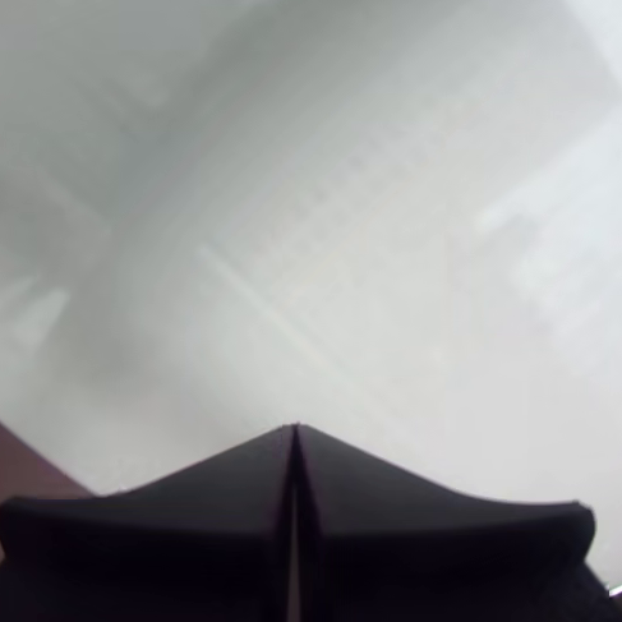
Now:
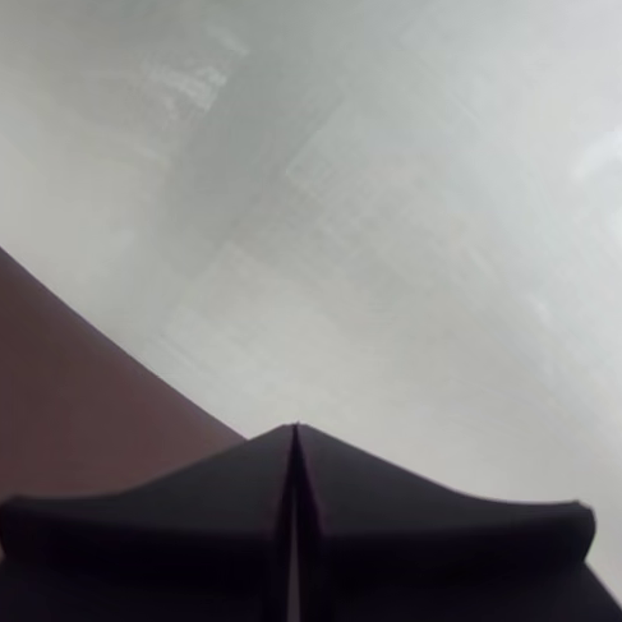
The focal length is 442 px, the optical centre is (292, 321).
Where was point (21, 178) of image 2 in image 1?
out of view
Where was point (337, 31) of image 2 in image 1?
[168, 287]
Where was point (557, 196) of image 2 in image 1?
[302, 377]
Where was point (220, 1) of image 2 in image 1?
[104, 259]
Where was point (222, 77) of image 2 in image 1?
[107, 303]
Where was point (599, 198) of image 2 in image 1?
[332, 377]
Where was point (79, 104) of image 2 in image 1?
[23, 296]
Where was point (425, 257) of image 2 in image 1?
[225, 407]
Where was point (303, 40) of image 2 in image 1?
[150, 290]
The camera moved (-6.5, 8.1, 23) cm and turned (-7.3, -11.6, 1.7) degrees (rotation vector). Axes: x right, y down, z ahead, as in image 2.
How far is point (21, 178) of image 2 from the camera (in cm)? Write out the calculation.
In image 1: out of view, so can't triangulate
Depth by eye ≈ 31.9 cm
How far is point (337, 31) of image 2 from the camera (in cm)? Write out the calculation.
In image 1: (168, 287)
Lens distortion: too large to triangulate
Depth by eye ≈ 21.7 cm
